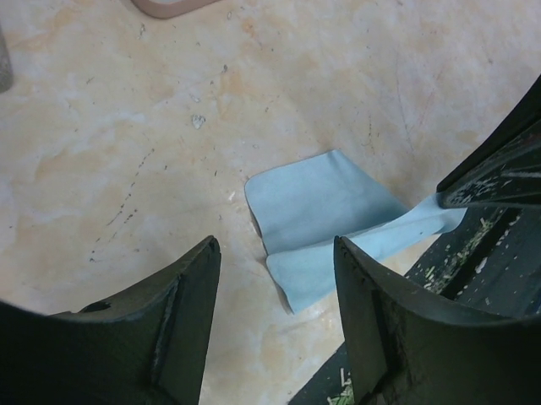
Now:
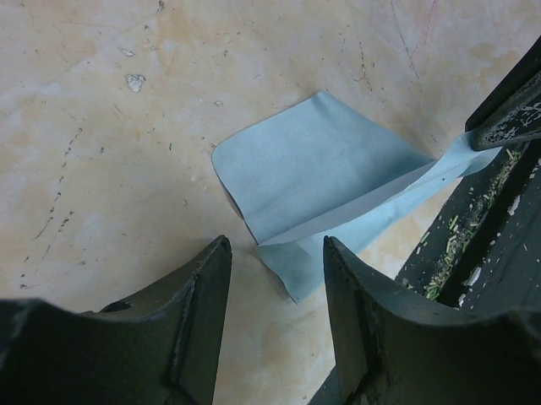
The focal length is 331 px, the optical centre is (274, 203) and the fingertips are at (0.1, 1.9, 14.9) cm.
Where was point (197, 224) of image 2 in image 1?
[225, 236]
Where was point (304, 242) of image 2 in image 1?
[306, 264]
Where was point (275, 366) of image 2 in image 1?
[269, 361]
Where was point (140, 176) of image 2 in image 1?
[190, 192]
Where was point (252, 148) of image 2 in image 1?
[276, 184]
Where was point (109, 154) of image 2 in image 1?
[170, 172]
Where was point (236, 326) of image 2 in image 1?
[244, 322]
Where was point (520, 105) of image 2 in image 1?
[473, 180]
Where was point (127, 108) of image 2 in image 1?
[188, 139]
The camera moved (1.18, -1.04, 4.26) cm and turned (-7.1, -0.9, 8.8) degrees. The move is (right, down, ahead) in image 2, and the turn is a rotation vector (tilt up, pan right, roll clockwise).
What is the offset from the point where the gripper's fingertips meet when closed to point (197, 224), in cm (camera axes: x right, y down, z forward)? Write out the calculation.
Same point in image 1: (225, 236)
Lens distortion: small
Without the rotation = (225, 236) rotated by (7.1, 0.9, -8.8) degrees = (233, 202)
Disparity in x = 233 - 197 = 36 px
Pixels from centre = 233 - 274 = -41 px
Depth = (focal length * move right - pixels from centre * move ahead) / disparity = (331 * 1.18 - (-41) * 4.26) / 36 = (390.58 - (-174.66)) / 36 = 565.24 / 36 = 15.7 cm
Right of the camera = (x - centre x) * depth / focal length = (197 - 274) * 15.7 / 331 = -3.7 cm
Down from the camera = (y - centre y) * depth / focal length = (224 - 203) * 15.7 / 331 = 1.0 cm
Offset = (right, down, depth) - fingertips = (-3.7, 1.0, 15.7) - (0.1, 1.9, 14.9) = (-3.8, -0.9, 0.8) cm
Between the fingers? maybe
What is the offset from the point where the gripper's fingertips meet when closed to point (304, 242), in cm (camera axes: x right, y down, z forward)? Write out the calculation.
Same point in image 1: (306, 264)
Lens distortion: small
Without the rotation = (306, 264) rotated by (7.1, 0.9, -8.8) degrees = (316, 217)
Disparity in y = 217 - 242 = -25 px
Pixels from centre = 217 - 203 = 14 px
Depth = (focal length * move down - pixels from centre * move ahead) / disparity = (331 * (-1.04) - 14 * 4.26) / (-25) = (-344.24 - 59.64) / (-25) = -403.88 / (-25) = 16.2 cm
Right of the camera = (x - centre x) * depth / focal length = (304 - 274) * 16.2 / 331 = 1.5 cm
Down from the camera = (y - centre y) * depth / focal length = (242 - 203) * 16.2 / 331 = 1.9 cm
Offset = (right, down, depth) - fingertips = (1.5, 1.9, 16.2) - (0.1, 1.9, 14.9) = (1.4, 0.0, 1.3) cm
Between the fingers? maybe
